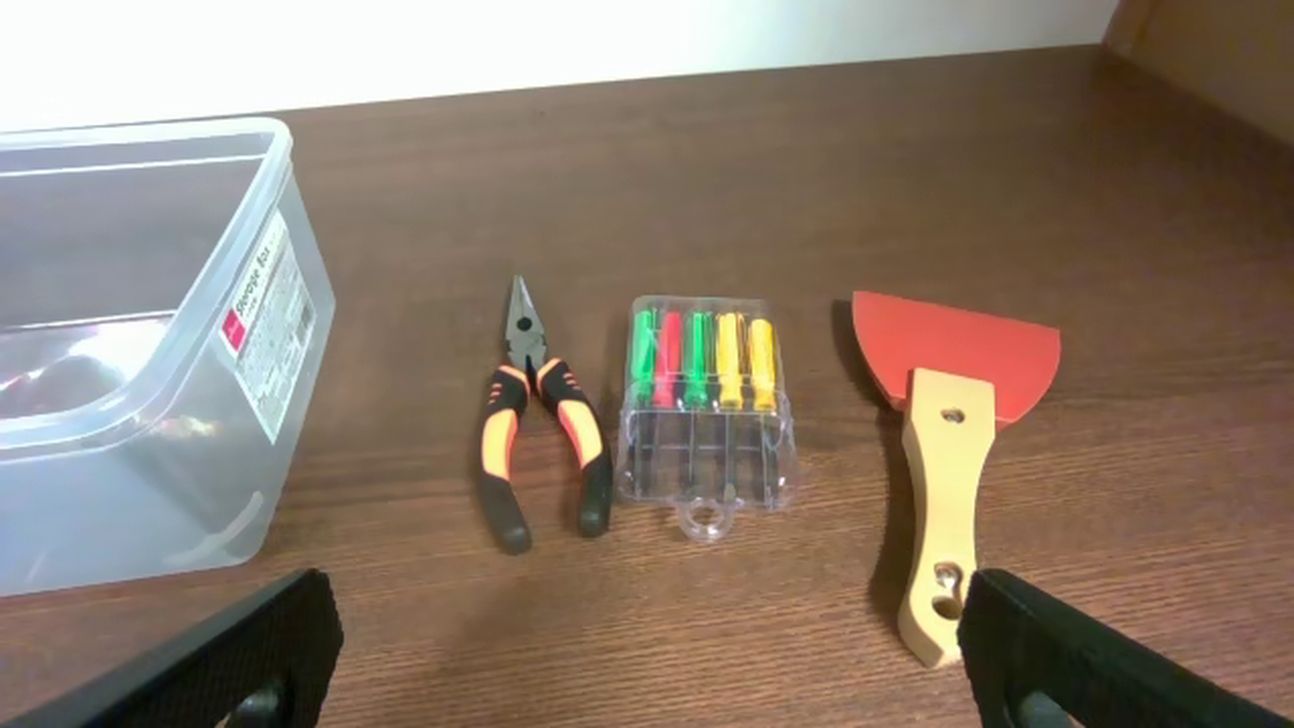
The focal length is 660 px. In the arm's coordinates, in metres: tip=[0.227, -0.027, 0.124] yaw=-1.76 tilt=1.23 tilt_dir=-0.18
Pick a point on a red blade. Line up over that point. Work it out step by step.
Red blade: at (959, 344)
Spot straight below the gripper: below the image
Error right in the image ≈ 0.149 m
Error up in the image ≈ 0.189 m
Image right, in the arm's axes = (cos(yaw), sin(yaw)) = (cos(-1.76), sin(-1.76)) = (-0.188, -0.982)
Image up, in the arm's axes = (-sin(yaw), cos(yaw)) = (0.982, -0.188)
Move = error right * image right + error up * image up = 0.149 * (-0.188, -0.982) + 0.189 * (0.982, -0.188) = (0.158, -0.182) m
Target = tip + move = (0.227, -0.027) + (0.158, -0.182) = (0.385, -0.209) m
Length of the move = sqrt(0.158^2 + (-0.182)^2) = 0.241 m
Lined up to begin with (within 0.02 m)? 0.241 >= 0.02, so no
